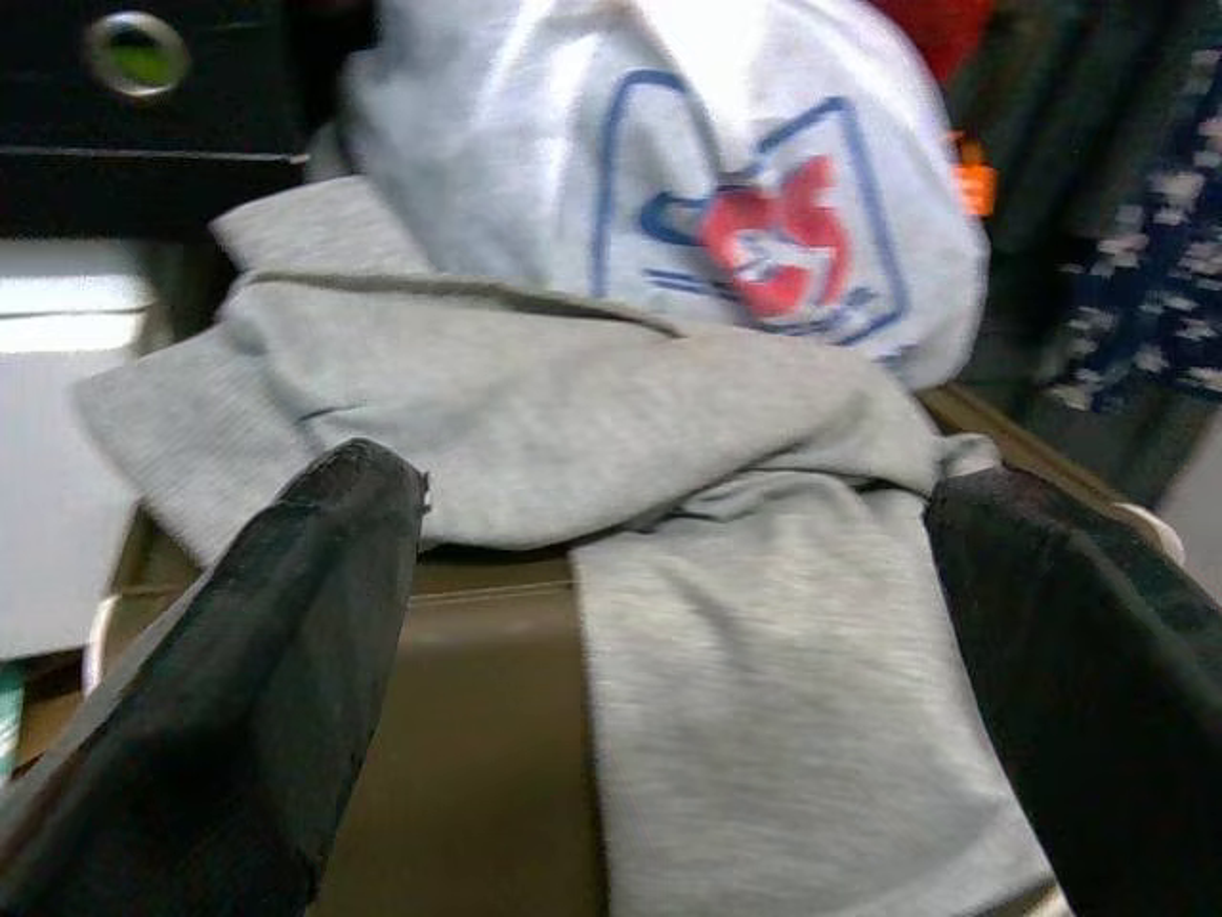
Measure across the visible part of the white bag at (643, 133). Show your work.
Actual size ~ 30.8 cm
Edges: (353, 61), (974, 216)
Size in pixels = sqrt((974 - 353)**2 + (216 - 61)**2) = 640 px
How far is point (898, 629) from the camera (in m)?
0.231
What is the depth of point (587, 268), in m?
0.306
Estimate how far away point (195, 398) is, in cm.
20.4
